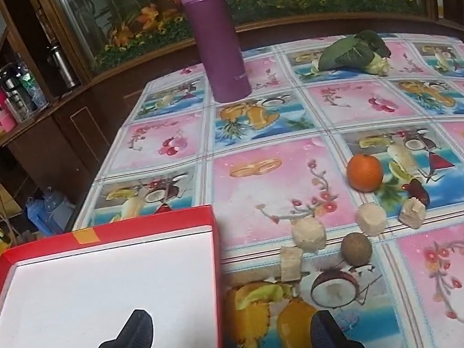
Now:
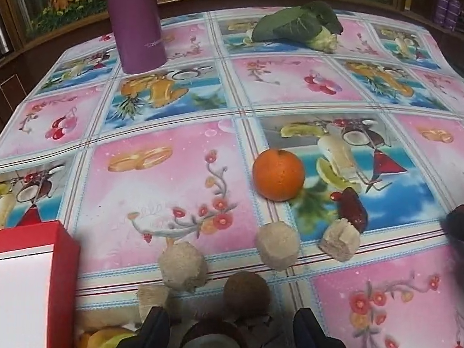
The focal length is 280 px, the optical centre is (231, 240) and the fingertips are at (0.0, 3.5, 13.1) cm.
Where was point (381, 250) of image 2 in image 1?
[441, 221]
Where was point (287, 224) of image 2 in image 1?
[376, 204]
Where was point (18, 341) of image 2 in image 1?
[172, 299]
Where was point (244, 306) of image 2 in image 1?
[356, 257]
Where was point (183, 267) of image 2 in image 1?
[313, 231]
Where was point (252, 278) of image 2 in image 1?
[360, 237]
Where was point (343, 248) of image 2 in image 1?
[415, 216]
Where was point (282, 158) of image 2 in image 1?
[367, 160]
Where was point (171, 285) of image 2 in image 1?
[305, 246]
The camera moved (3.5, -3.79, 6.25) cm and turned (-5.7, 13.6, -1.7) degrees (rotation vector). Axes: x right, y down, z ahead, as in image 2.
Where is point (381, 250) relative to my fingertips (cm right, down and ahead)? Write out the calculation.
Match in image 1: (441, 221)
Lens distortion: too large to triangulate
Depth ≈ 15.5 cm
Right of the camera ≈ 9.2 cm
Down from the camera ≈ 0.6 cm
From the fingertips = (right, down, depth) - fingertips = (9.2, 0.6, 15.5) - (0.0, 3.5, 13.1) = (9.2, -2.9, 2.4) cm
Between the fingers? no
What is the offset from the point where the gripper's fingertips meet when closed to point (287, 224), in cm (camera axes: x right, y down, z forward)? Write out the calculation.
Match in image 1: (376, 204)
Lens distortion: too large to triangulate
Depth ≈ 15.3 cm
Right of the camera = (x - centre x) · depth / focal length = (287 - 231) · 15.3 / 280 = 3.1 cm
Down from the camera = (y - centre y) · depth / focal length = (224 - 240) · 15.3 / 280 = -0.9 cm
From the fingertips = (right, down, depth) - fingertips = (3.1, -0.9, 15.3) - (0.0, 3.5, 13.1) = (3.1, -4.4, 2.2) cm
Between the fingers? no
